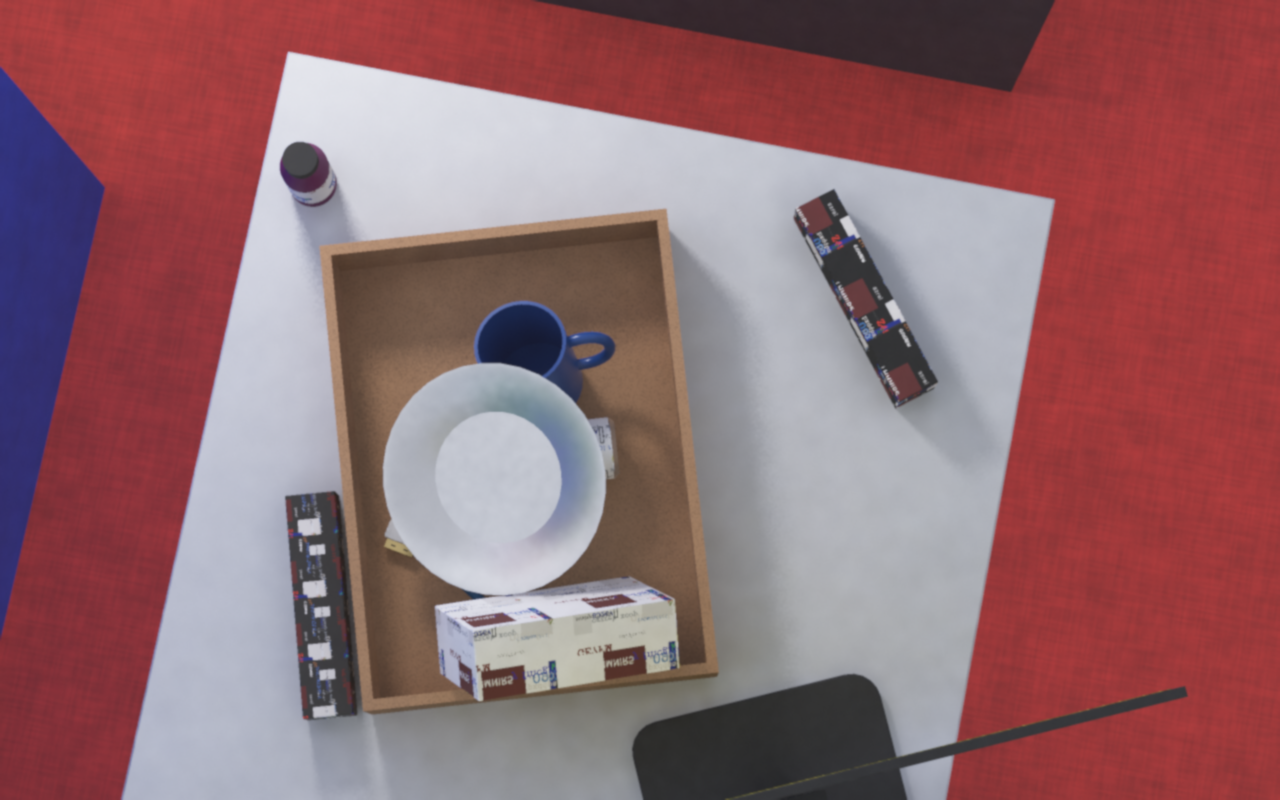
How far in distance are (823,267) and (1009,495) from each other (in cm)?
95.9

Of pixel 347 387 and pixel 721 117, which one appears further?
pixel 721 117

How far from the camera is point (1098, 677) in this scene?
3363 mm

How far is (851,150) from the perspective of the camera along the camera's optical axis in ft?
11.347

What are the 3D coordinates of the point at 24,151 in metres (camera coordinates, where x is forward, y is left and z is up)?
(3.061, 0.658, 0.266)

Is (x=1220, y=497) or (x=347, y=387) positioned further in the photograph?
(x=1220, y=497)

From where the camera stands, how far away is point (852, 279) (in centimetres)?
248.3

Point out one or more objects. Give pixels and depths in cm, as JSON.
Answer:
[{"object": "plate", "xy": [494, 479], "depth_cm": 242.9}]

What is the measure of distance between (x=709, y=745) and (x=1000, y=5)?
1.051 metres

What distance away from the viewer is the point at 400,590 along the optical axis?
248.7 centimetres

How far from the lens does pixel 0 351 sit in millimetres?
3123

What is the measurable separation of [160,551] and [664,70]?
0.836 metres

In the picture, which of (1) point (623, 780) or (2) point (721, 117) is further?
(2) point (721, 117)

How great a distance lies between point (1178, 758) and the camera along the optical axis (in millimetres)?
3349

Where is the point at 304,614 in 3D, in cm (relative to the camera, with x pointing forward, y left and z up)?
(245.1, 28.7, -18.4)

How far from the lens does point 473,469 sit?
243.3 cm

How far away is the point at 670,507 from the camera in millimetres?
2497

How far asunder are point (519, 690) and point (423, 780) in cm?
18.4
